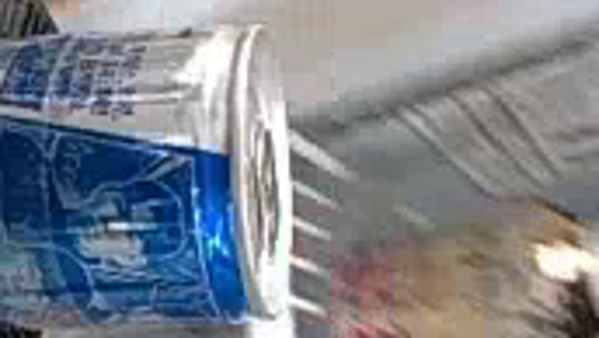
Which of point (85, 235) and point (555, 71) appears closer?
point (85, 235)

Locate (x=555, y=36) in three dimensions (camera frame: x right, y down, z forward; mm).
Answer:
(95, -49, 280)

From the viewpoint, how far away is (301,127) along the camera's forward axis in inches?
12.85

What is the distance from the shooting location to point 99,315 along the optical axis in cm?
12.8

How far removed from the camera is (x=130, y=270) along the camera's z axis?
0.123 metres

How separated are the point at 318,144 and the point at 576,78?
0.369 feet

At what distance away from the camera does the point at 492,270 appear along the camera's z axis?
26.6 centimetres

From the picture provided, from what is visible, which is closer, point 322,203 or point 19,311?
point 19,311

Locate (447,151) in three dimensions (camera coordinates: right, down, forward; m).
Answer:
(0.071, -0.008, 0.366)

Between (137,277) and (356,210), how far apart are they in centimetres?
24.1

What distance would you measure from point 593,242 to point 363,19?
111 mm

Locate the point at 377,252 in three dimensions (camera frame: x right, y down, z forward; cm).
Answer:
(3.1, 3.3, 29.5)

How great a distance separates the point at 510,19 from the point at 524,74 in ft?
0.137

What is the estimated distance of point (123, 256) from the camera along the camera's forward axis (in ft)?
0.402

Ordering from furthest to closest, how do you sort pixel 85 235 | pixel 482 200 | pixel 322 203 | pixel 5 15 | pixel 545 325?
pixel 482 200 → pixel 322 203 → pixel 545 325 → pixel 5 15 → pixel 85 235

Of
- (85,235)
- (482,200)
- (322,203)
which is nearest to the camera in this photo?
(85,235)

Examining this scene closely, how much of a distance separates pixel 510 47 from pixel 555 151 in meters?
0.114

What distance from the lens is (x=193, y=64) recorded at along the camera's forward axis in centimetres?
12.8

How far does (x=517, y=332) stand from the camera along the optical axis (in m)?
0.262

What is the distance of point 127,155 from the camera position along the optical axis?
4.83 inches

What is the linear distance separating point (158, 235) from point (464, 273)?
0.171 meters

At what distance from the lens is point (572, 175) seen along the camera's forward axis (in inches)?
16.25

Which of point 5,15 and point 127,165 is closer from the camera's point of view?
point 127,165
